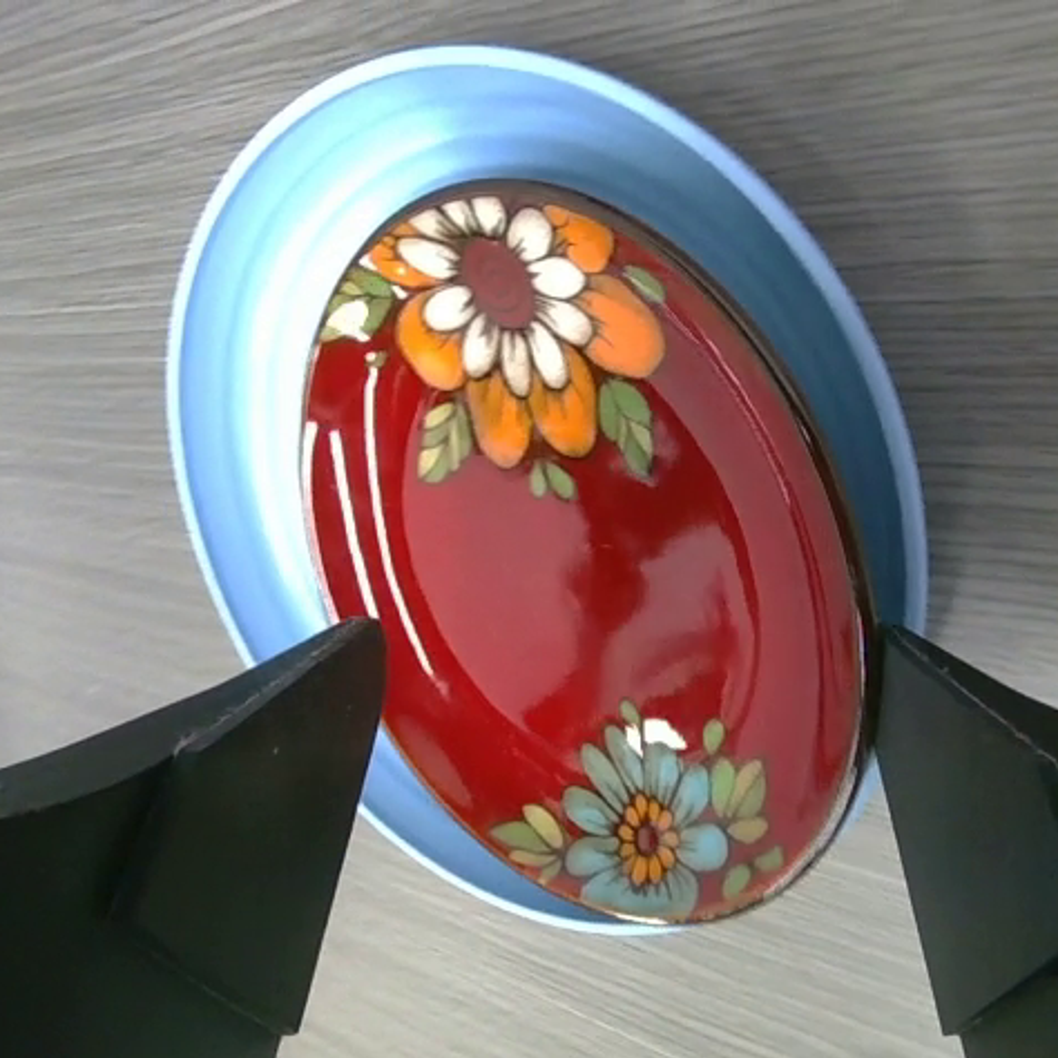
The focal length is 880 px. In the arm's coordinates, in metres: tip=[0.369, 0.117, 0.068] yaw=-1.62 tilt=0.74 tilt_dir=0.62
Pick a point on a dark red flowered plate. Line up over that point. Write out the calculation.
Dark red flowered plate: pixel (588, 559)
Spot straight below the gripper: (640, 624)
Gap right in the image ≈ -0.011 m
Gap up in the image ≈ 0.009 m
Image right, in the arm's axes = (cos(yaw), sin(yaw)) = (cos(-1.62), sin(-1.62)) = (-0.049, -0.999)
Image up, in the arm's axes = (-sin(yaw), cos(yaw)) = (0.999, -0.049)
Move = gap right × image right + gap up × image up = -0.011 × (-0.049, -0.999) + 0.009 × (0.999, -0.049) = (0.010, 0.011) m
New position = tip + move = (0.369, 0.117) + (0.010, 0.011) = (0.379, 0.128) m
Distance to move = √(0.010² + 0.011²) = 0.015 m
Lined up before the move (within 0.02 m)? 0.015 < 0.02, so yes
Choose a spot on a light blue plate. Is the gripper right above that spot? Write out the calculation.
Light blue plate: pixel (231, 335)
Spot straight below the gripper: (640, 624)
Gap right in the image ≈ -0.129 m
Gap up in the image ≈ 0.042 m
Image right, in the arm's axes = (cos(yaw), sin(yaw)) = (cos(-1.62), sin(-1.62)) = (-0.049, -0.999)
Image up, in the arm's axes = (-sin(yaw), cos(yaw)) = (0.999, -0.049)
Move = gap right × image right + gap up × image up = -0.129 × (-0.049, -0.999) + 0.042 × (0.999, -0.049) = (0.048, 0.127) m
New position = tip + move = (0.369, 0.117) + (0.048, 0.127) = (0.417, 0.244) m
Distance to move = √(0.048² + 0.127²) = 0.136 m
Lined up (within 0.02 m)? 0.136 ≥ 0.02, so no
